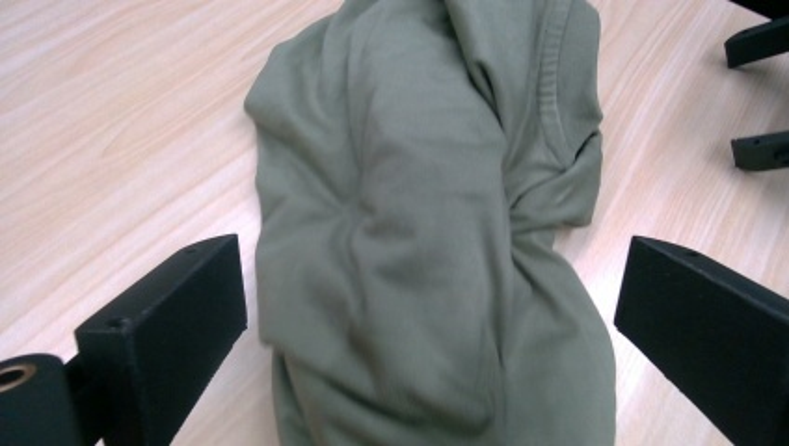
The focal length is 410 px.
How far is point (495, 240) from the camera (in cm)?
13.0
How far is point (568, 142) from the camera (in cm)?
18.3
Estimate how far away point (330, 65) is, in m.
0.213
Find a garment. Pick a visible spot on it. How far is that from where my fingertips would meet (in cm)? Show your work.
Where the fingertips would meet: pixel (429, 249), depth ≈ 11.4 cm
Garment: pixel (419, 242), depth ≈ 13.1 cm
Forward = object depth − fingertip depth = 13.1 − 11.4 = 1.7 cm
Right of the fingertips ≈ -0.2 cm
Down from the fingertips ≈ -0.1 cm
Total distance = √(forward² + right² + down²) = √(1.7² + (-0.2)² + (-0.1)²) = 1.7 cm
